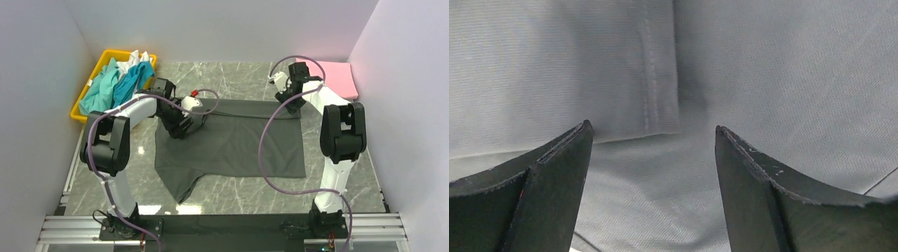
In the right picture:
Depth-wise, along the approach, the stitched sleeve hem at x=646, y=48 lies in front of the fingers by 35 millimetres.
